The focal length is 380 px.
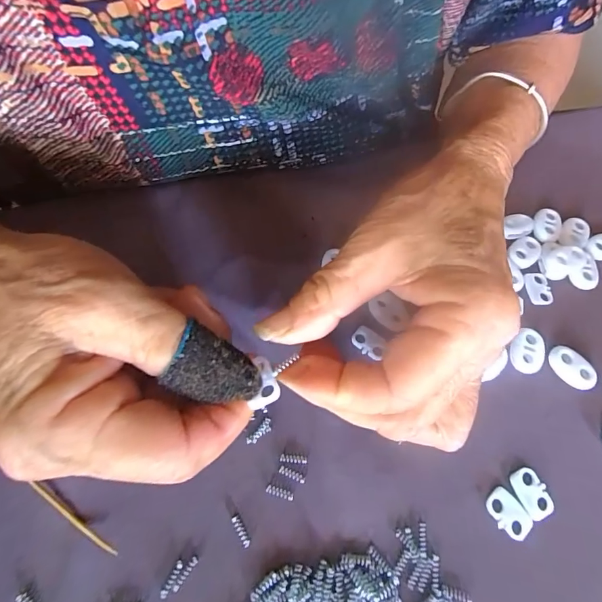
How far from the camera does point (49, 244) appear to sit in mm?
126

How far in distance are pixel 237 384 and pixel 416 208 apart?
9.0cm

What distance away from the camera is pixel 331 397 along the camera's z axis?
134 millimetres

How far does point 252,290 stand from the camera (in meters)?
0.201

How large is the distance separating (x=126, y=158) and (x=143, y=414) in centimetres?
14.0

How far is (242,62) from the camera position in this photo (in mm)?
161

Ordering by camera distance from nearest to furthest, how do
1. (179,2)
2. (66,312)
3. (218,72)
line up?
(66,312)
(179,2)
(218,72)

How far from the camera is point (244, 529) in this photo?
163 mm

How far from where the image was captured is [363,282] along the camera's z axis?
0.140m

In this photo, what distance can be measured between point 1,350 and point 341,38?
173 millimetres

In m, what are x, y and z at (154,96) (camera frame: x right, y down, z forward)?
(-0.067, -0.094, 0.168)

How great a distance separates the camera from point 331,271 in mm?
141

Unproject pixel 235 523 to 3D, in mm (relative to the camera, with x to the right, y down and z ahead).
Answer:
(-26, 88, 163)

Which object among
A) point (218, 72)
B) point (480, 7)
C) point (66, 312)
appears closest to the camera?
point (66, 312)

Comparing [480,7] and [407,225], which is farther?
[480,7]

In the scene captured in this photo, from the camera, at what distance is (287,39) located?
15.5 centimetres

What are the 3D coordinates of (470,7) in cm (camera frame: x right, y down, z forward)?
(9.5, -16.5, 19.7)

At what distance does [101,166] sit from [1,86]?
53mm

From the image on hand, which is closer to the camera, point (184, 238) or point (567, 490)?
point (567, 490)

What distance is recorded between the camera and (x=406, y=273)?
0.138 metres

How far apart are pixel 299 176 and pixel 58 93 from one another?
125 millimetres

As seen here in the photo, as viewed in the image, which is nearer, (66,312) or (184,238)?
(66,312)

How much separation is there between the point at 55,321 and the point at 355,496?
5.23 inches
